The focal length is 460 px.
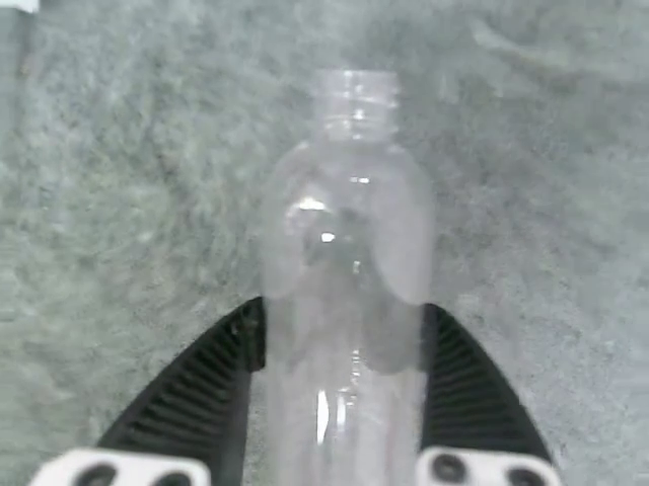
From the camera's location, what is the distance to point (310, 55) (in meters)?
0.13

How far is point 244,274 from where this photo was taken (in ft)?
0.48

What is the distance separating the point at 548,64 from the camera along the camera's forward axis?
13.7cm

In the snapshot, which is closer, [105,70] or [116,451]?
[116,451]

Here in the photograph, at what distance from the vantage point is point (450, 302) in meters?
0.16

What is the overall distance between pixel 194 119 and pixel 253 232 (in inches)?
1.45

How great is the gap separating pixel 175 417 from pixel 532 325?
0.12m

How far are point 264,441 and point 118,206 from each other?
0.285 ft

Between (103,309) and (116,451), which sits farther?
(103,309)

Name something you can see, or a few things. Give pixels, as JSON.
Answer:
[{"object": "uncapped clear bottle", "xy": [349, 243]}]

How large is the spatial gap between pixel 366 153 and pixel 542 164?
0.06 m

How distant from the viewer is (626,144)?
0.15 m

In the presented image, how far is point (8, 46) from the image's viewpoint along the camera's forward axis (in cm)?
12.3

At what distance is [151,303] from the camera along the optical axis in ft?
0.48

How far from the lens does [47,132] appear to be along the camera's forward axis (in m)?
0.13

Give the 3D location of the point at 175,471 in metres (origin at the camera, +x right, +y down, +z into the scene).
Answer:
(-0.025, 0.037, 0.074)

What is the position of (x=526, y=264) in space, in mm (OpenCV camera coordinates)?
(66, 7, 155)
